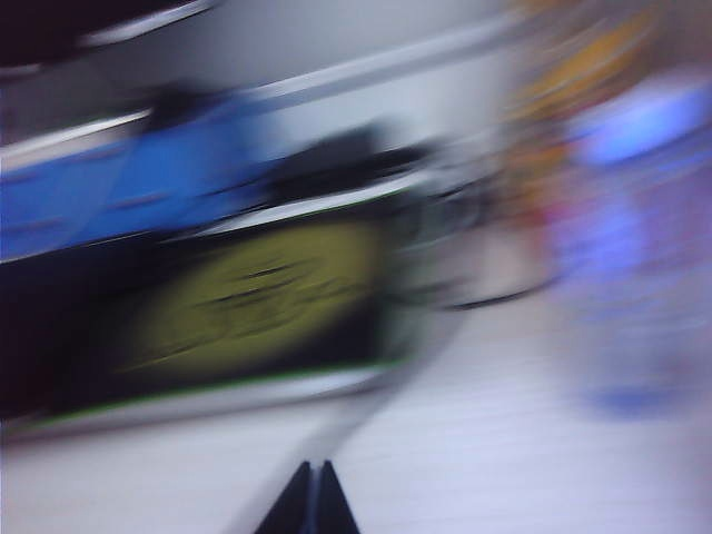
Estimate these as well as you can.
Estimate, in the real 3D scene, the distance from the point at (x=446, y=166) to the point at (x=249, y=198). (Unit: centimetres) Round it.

23 cm.

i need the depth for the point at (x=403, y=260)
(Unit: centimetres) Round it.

40 cm.

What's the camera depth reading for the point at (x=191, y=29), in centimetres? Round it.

71 cm.

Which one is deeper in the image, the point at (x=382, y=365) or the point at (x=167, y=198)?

The point at (x=167, y=198).

